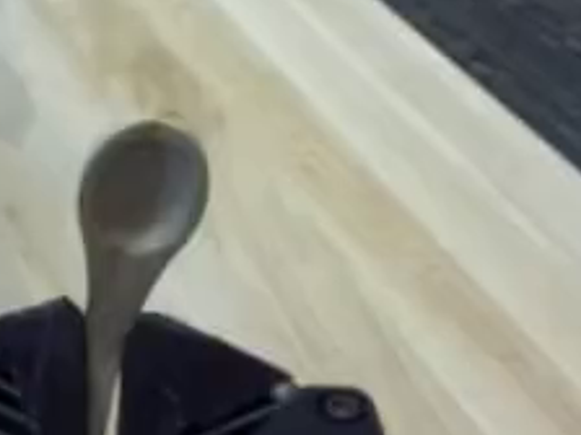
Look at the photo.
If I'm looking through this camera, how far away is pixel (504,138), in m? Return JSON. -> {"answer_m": 0.516}
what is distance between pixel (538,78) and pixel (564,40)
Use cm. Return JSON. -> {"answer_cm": 15.0}
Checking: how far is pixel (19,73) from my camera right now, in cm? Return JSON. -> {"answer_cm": 53.6}
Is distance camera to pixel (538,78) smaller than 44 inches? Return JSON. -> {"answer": false}
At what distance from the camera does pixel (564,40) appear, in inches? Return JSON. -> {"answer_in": 83.7}
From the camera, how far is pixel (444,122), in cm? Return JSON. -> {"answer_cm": 52.2}
